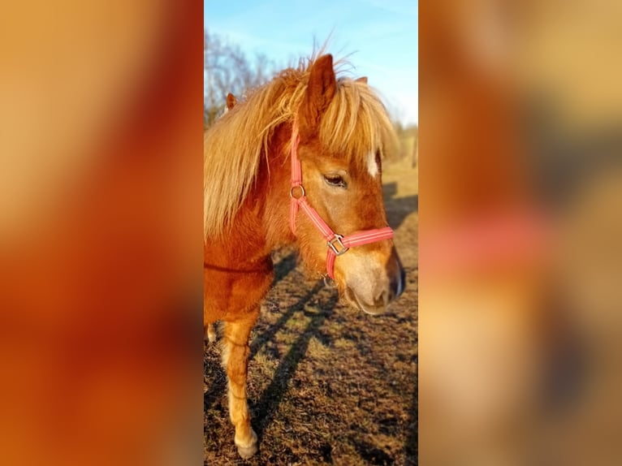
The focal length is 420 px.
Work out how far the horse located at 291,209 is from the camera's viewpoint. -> 132.7 centimeters
